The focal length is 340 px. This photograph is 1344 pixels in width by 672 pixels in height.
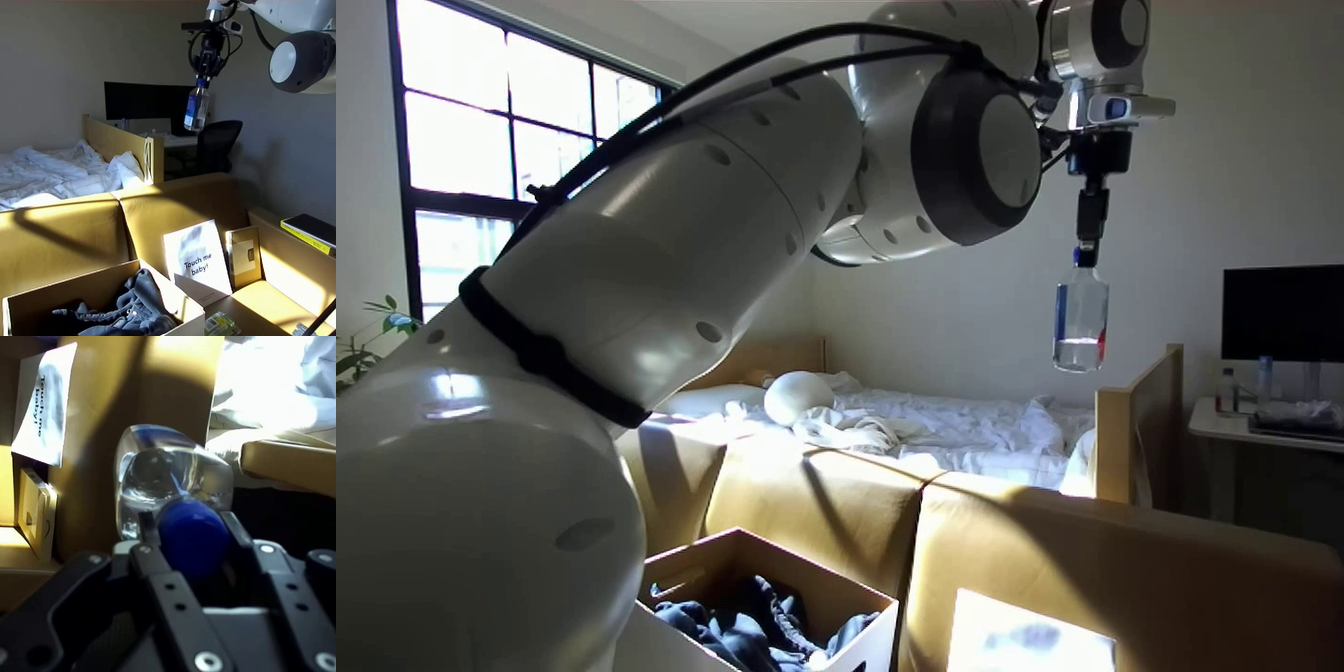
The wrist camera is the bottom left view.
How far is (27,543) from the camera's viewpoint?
84.4 cm

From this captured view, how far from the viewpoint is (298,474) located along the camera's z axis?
23.17 inches

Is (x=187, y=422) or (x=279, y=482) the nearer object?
(x=187, y=422)

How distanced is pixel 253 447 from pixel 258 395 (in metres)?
0.137

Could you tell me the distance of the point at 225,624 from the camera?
94 millimetres

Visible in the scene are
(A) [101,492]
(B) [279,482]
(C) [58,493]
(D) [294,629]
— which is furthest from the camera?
(C) [58,493]

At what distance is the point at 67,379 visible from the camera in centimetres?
61.0

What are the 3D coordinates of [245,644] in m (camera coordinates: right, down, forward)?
(0.019, 0.035, 0.087)

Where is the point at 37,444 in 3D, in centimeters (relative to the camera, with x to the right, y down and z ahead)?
(-28.7, -13.1, 72.5)

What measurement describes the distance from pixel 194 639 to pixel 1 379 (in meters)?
0.898

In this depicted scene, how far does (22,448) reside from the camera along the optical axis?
797mm

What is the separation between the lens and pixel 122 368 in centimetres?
54.6

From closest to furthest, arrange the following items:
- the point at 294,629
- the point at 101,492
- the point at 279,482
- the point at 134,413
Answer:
the point at 294,629, the point at 134,413, the point at 101,492, the point at 279,482

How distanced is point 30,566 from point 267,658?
0.732m

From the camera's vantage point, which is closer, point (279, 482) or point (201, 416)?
point (201, 416)

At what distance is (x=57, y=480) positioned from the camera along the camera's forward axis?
725 mm

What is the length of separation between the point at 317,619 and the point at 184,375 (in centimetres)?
51.5

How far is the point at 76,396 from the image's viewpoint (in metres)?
0.637

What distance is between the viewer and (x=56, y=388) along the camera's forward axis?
2.123 ft

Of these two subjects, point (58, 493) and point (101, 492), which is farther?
point (58, 493)

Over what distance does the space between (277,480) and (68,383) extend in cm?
41.1

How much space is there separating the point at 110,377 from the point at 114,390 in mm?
25

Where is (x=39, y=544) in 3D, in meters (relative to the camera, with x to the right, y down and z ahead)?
(-0.293, 0.093, 0.754)
